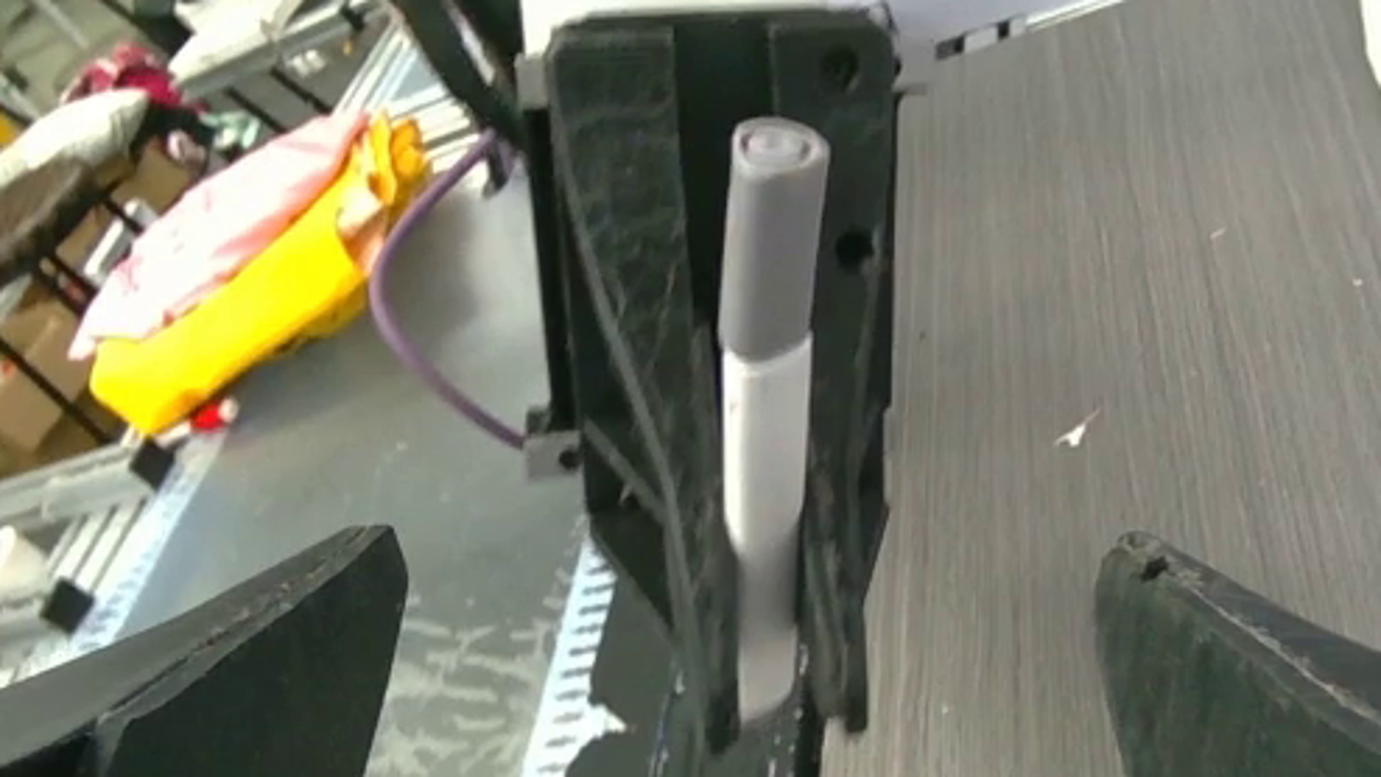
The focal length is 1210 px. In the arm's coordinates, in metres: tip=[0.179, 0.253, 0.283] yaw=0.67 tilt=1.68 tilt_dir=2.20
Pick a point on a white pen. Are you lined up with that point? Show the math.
White pen: pixel (781, 152)
Going straight down, the gripper lands: below the image
Gap right in the image ≈ 0.019 m
Gap up in the image ≈ 0.034 m
Image right, in the arm's axes = (cos(yaw), sin(yaw)) = (cos(0.67), sin(0.67)) = (0.784, 0.621)
Image up, in the arm's axes = (-sin(yaw), cos(yaw)) = (-0.621, 0.784)
Move = gap right * image right + gap up * image up = 0.019 * (0.784, 0.621) + 0.034 * (-0.621, 0.784) = (-0.006, 0.038) m
New position = tip + move = (0.179, 0.253) + (-0.006, 0.038) = (0.173, 0.291) m
Distance to move = sqrt((-0.006)^2 + 0.038^2) = 0.038 m
Lined up (within 0.02 m)? 0.038 >= 0.02, so no
